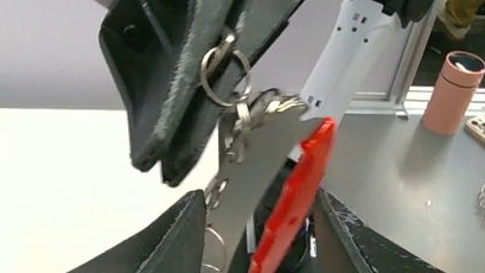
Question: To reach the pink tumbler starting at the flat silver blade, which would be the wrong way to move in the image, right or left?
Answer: left

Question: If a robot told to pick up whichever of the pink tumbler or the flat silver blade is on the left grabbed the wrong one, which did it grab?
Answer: the pink tumbler

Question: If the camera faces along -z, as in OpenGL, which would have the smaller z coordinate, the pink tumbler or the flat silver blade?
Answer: the pink tumbler

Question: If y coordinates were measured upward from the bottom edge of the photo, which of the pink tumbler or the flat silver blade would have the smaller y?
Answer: the flat silver blade

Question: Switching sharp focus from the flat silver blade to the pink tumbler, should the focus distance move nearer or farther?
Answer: farther

